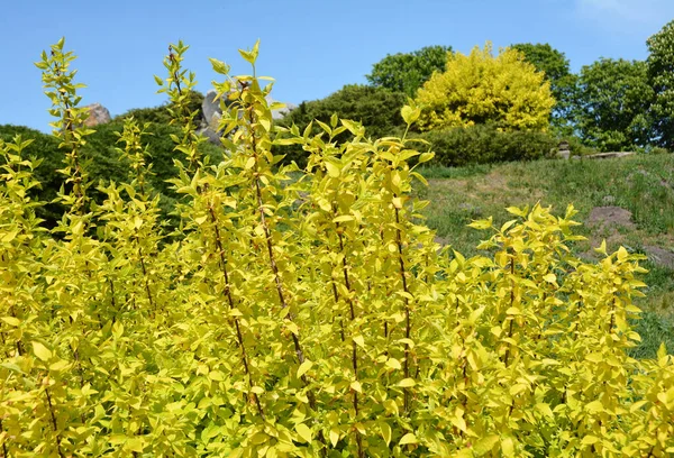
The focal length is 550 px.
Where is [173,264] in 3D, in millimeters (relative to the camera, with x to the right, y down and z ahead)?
(-1005, 218, 3371)

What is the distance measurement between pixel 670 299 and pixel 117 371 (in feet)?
21.6

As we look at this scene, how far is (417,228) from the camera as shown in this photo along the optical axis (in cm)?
206

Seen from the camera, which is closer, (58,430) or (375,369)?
(58,430)

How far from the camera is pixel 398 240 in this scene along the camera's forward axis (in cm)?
205

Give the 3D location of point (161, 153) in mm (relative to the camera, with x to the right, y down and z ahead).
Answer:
(-2483, -1071, 7742)

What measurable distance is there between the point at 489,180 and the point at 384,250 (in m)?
10.6

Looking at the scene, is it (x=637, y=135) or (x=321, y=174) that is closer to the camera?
(x=321, y=174)

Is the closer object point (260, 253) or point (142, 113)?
point (260, 253)

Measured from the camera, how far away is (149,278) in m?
3.12

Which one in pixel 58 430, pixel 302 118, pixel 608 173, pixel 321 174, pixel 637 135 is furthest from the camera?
pixel 637 135

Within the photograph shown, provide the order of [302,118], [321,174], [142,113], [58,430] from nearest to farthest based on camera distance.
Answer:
[58,430]
[321,174]
[302,118]
[142,113]

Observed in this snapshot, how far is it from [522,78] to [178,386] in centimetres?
1805

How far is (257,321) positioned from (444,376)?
74 centimetres

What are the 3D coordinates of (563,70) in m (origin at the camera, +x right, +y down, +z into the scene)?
(14.83, -10.41, 35.91)

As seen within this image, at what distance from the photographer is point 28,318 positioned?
211 centimetres

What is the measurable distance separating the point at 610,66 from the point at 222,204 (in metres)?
34.4

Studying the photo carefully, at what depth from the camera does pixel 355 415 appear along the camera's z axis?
80.7 inches

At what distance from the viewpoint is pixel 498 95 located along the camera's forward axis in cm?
1802

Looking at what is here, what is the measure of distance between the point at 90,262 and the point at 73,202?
3.24ft

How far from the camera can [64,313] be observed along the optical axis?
7.85 feet

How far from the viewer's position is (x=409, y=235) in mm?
2145

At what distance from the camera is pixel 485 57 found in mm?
19031
